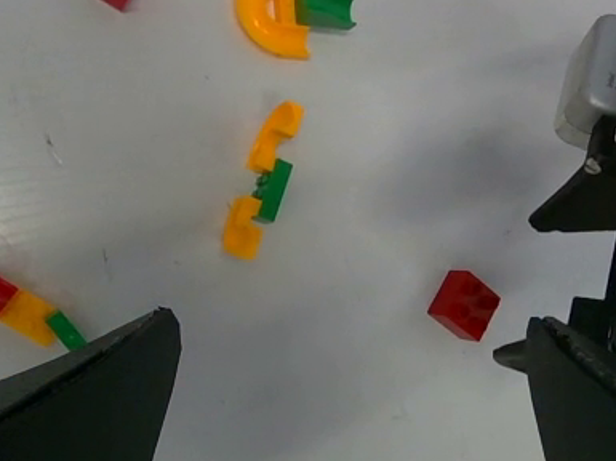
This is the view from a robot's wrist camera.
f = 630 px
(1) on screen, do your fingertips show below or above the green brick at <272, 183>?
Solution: In the image, the fingertips are below the green brick at <272, 183>.
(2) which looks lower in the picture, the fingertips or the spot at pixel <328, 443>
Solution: In the picture, the spot at pixel <328, 443> appears lower than the fingertips.
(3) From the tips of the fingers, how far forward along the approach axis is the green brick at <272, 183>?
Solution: It's 14.5 centimeters.
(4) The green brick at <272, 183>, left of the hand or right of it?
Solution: The answer is left.
